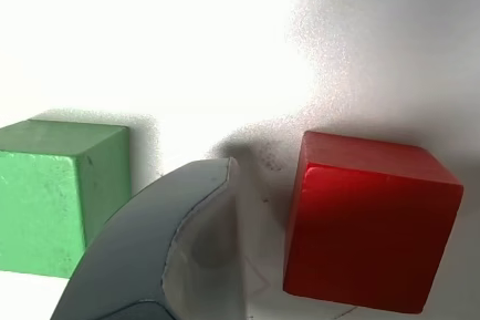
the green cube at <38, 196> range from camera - 124 millimeters
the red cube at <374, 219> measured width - 41 millimeters
